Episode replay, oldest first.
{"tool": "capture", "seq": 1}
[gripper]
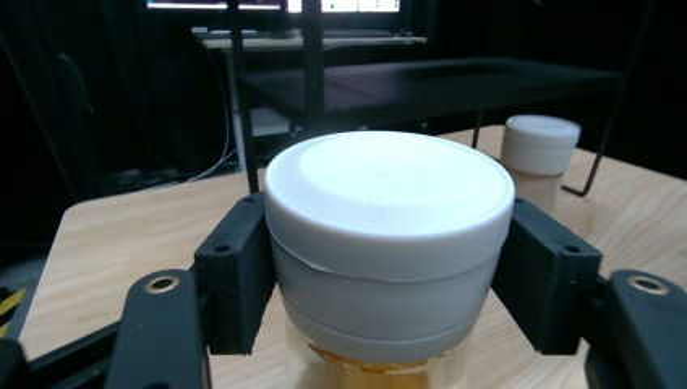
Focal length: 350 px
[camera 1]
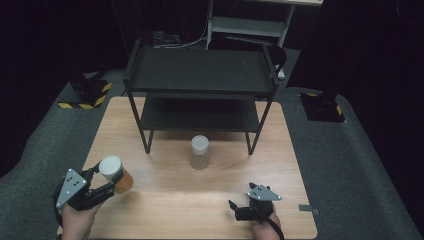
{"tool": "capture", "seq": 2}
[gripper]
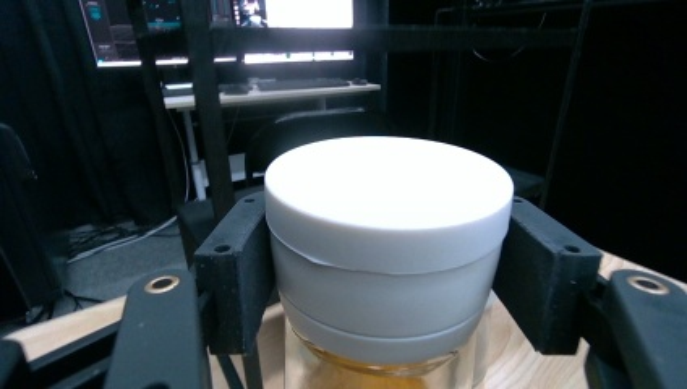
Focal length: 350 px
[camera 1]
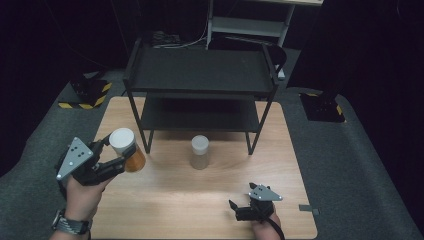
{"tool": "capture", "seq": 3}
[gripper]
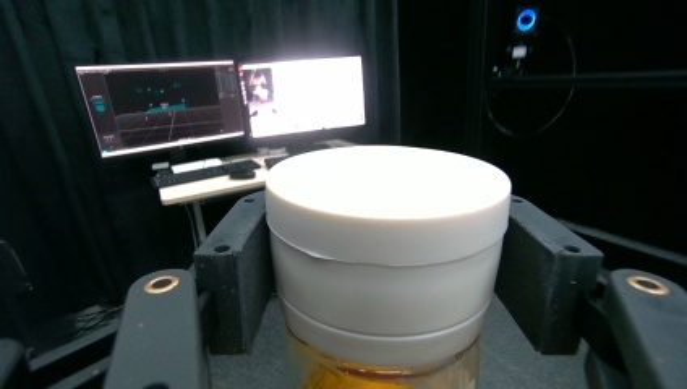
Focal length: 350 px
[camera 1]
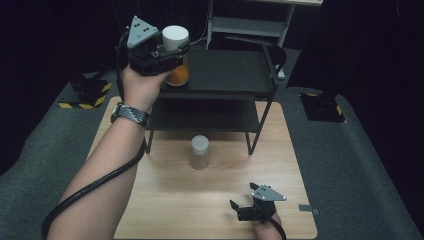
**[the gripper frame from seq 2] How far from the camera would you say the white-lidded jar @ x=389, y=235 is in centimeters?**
Looks like 6.0 centimeters.

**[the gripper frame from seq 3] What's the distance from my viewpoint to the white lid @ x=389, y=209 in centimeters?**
It's 6.3 centimeters away.

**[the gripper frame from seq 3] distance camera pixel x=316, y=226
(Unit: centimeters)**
That's 6.5 centimeters.

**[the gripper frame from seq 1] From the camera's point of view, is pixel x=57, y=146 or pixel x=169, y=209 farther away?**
Pixel x=57, y=146 is the more distant one.

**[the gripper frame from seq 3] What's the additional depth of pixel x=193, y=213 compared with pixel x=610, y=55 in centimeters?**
Approximately 63.2 centimeters.

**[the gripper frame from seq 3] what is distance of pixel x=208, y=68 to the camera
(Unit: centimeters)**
About 162.5 centimeters from the camera.

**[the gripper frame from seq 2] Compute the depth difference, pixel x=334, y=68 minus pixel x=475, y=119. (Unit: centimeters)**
Pixel x=334, y=68 is 53.8 centimeters farther back.

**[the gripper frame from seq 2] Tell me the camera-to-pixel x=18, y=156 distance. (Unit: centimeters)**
Depth: 110.1 centimeters.

